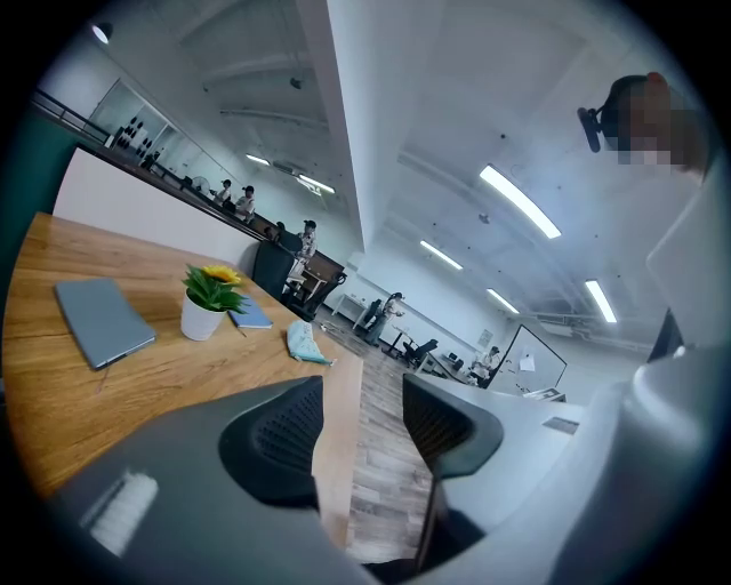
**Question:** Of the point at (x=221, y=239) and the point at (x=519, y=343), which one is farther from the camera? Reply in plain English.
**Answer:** The farther one is the point at (x=519, y=343).

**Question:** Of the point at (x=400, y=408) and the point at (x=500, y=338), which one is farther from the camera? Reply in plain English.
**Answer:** The farther one is the point at (x=500, y=338).

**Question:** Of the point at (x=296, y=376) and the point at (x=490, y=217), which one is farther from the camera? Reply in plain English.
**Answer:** The farther one is the point at (x=490, y=217).

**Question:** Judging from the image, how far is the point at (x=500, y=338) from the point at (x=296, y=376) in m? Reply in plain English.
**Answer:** 6.86 m

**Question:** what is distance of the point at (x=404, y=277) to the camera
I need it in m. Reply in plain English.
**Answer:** The point at (x=404, y=277) sits about 5.03 m away.

